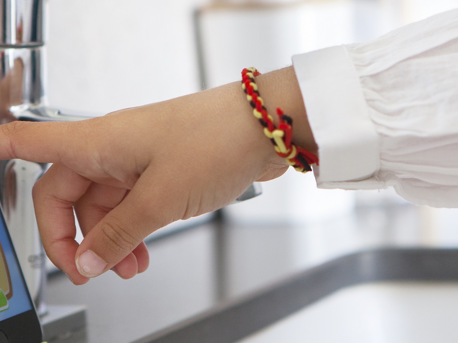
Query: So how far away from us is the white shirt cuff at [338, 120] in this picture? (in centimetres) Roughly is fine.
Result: approx. 56 cm
